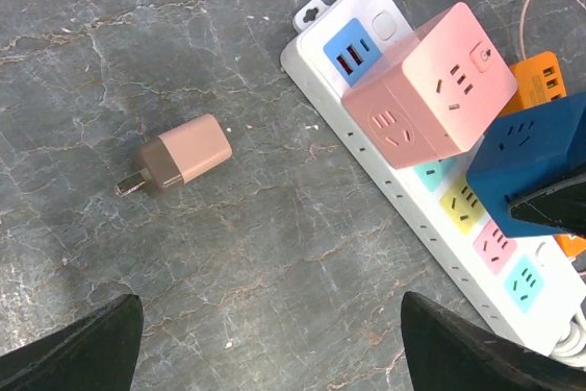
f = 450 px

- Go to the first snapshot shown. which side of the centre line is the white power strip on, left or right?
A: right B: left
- A
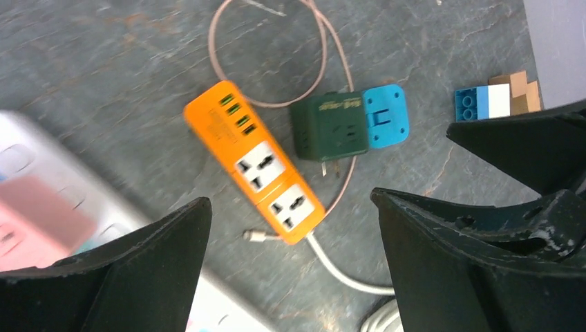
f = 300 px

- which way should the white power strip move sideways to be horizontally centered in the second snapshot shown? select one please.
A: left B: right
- B
